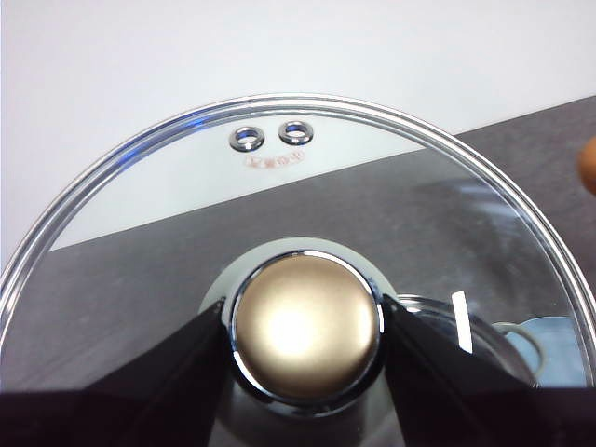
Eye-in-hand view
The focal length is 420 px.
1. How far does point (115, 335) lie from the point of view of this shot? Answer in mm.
659mm
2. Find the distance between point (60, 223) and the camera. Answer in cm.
17.4cm
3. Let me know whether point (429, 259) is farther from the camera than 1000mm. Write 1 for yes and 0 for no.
0
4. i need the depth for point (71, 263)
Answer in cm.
72.0cm
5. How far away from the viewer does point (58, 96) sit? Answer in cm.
70.5cm
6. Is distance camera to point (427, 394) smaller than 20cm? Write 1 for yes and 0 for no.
1
